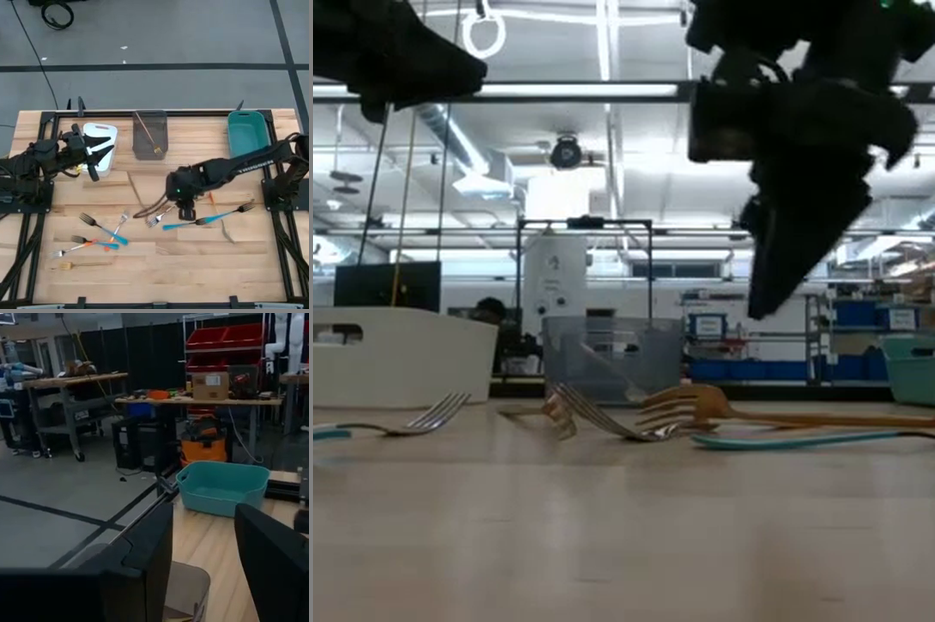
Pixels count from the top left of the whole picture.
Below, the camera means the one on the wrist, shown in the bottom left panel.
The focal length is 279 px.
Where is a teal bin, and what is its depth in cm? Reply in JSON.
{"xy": [220, 487], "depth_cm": 74.3}
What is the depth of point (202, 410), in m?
3.347
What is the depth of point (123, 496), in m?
2.537
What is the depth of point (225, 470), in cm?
73.0
